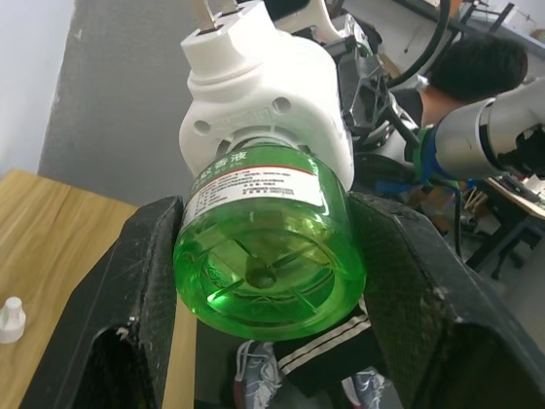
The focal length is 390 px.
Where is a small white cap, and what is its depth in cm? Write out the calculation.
Position in the image: (9, 319)
Opposite edges: (3, 344), (15, 297)
Span in the image = sqrt((15 - 3)^2 + (344 - 297)^2) = 49 px
Physical span ≈ 4.5 cm
Depth = focal length * physical span / span in the image = 390 * 4.5 / 49 = 35.8 cm
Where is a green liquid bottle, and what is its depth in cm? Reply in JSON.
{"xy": [262, 254], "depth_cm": 8.5}
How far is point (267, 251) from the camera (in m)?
0.084
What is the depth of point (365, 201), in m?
0.089
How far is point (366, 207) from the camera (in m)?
0.086
